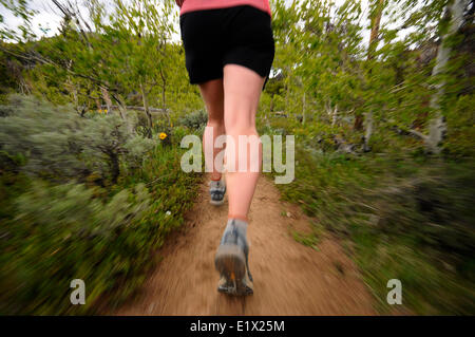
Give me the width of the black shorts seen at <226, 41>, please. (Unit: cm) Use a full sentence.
Measured across, the black shorts seen at <226, 41> comes to 33 cm.
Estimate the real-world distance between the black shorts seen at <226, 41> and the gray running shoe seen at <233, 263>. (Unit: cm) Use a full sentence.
distance from the black shorts seen at <226, 41> to the gray running shoe seen at <233, 263> is roughly 78 cm
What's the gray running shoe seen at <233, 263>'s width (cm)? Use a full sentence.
To fit around the gray running shoe seen at <233, 263>, the fingers should spread 11 cm.
